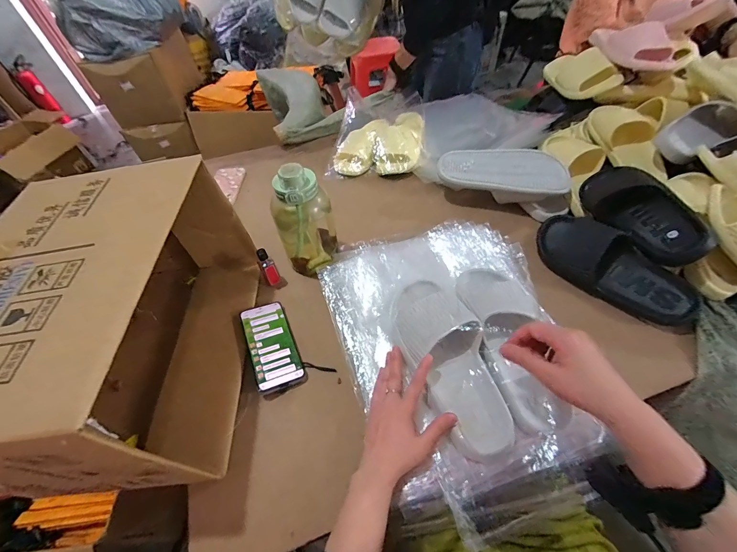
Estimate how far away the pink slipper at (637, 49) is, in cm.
78.2
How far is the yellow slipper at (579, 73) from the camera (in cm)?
85.2
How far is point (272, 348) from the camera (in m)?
0.551
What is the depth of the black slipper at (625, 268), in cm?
59.0
